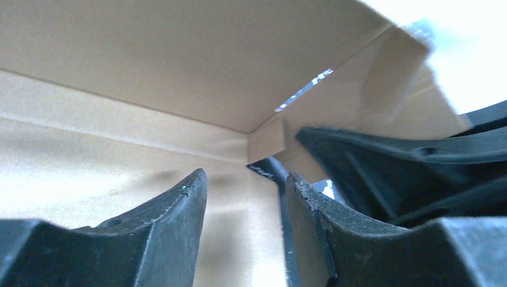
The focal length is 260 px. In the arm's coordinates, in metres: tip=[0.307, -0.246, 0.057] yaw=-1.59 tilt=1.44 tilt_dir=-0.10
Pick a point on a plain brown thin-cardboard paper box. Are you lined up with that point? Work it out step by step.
Plain brown thin-cardboard paper box: pixel (146, 84)
Going straight down, the gripper lands at: (213, 197)
Error right in the picture ≈ -0.062 m
Error up in the picture ≈ 0.055 m
Picture right, in the arm's axes = (cos(yaw), sin(yaw)) = (cos(-1.59), sin(-1.59)) = (-0.019, -1.000)
Picture up, in the arm's axes = (-sin(yaw), cos(yaw)) = (1.000, -0.019)
Move = error right · picture right + error up · picture up = -0.062 · (-0.019, -1.000) + 0.055 · (1.000, -0.019) = (0.056, 0.061) m
Target = tip + move = (0.307, -0.246) + (0.056, 0.061) = (0.363, -0.185) m
Distance to move = √(0.056² + 0.061²) = 0.083 m
Lined up (within 0.02 m)? 0.083 ≥ 0.02, so no
